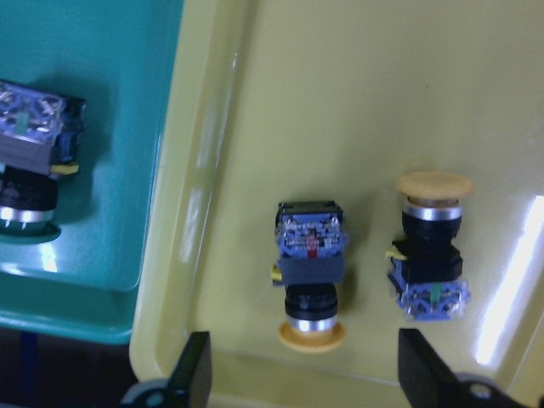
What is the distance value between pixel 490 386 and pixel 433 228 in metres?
0.097

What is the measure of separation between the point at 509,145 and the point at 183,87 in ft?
0.573

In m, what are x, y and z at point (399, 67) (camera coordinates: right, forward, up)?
(0.065, 0.205, 0.071)

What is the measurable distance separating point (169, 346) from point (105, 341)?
0.114 ft

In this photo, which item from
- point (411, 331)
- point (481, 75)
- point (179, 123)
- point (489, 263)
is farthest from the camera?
point (489, 263)

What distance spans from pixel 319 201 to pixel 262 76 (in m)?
0.074

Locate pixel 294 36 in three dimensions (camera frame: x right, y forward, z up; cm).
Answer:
(1.1, 20.2, 8.5)

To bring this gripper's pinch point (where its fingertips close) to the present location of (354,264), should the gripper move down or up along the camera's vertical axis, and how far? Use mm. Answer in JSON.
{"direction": "up", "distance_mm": 22}

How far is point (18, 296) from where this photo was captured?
0.222 meters

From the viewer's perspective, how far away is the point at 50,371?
0.825 feet

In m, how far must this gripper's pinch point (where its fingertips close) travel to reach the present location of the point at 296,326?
0.051

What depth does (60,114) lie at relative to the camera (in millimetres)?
186

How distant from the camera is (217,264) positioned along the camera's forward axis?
0.765 feet

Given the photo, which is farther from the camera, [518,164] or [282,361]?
[282,361]

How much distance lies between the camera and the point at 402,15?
19.9 centimetres

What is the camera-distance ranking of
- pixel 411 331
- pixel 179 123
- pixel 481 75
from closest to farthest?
pixel 411 331, pixel 179 123, pixel 481 75

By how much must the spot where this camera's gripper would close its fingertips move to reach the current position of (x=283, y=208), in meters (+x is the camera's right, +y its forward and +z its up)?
(-0.006, 0.055, 0.055)

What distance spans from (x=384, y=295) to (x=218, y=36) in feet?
0.564

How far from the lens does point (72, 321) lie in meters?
0.217

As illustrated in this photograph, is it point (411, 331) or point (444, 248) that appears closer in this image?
point (411, 331)

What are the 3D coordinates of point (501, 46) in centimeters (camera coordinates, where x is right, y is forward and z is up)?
(11.7, 20.2, 8.1)

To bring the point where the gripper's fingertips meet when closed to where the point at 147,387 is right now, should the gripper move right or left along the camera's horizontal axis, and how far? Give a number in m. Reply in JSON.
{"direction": "left", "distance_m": 0.048}

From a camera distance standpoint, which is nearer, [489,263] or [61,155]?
[61,155]

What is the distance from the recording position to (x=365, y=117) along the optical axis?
21.2 cm

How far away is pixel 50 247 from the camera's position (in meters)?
0.230

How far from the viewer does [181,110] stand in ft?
0.604

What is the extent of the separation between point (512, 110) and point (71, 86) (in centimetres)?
23.4
